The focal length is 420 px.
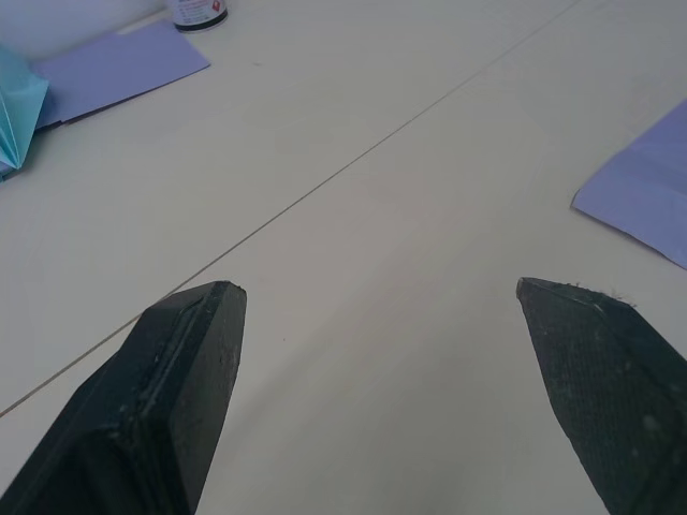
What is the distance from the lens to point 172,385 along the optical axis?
5.8 centimetres

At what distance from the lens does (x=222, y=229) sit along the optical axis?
26.1 cm

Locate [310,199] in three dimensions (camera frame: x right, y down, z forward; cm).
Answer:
(-2.1, -3.7, 27.0)

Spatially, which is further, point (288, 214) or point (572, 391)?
point (288, 214)

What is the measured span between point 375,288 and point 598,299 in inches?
5.78

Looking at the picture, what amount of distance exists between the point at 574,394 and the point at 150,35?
53.8 centimetres

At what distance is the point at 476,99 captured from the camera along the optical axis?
1.037ft

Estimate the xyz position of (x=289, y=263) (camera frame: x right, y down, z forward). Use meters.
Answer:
(-0.031, 0.003, 0.238)

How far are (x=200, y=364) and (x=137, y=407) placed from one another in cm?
1.3

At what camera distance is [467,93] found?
32.3 cm

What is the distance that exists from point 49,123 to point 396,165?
1.027ft

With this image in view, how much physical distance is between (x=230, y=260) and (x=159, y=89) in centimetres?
24.4

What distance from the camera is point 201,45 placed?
44.5 centimetres

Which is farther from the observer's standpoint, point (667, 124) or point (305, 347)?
point (667, 124)

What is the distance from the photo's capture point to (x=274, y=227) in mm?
257

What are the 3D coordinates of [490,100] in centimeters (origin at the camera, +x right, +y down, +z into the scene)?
(10.9, -11.7, 31.3)

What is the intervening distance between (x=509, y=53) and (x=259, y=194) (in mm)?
246

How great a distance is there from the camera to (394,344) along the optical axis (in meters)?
0.187

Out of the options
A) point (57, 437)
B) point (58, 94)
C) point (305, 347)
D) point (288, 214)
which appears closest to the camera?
point (57, 437)

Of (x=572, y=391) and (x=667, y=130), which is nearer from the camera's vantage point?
(x=572, y=391)

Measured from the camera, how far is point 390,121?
312 mm

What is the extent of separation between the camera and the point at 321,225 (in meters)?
0.254

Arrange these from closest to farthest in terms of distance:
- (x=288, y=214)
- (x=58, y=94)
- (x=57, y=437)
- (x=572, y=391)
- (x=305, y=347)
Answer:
(x=57, y=437) → (x=572, y=391) → (x=305, y=347) → (x=288, y=214) → (x=58, y=94)
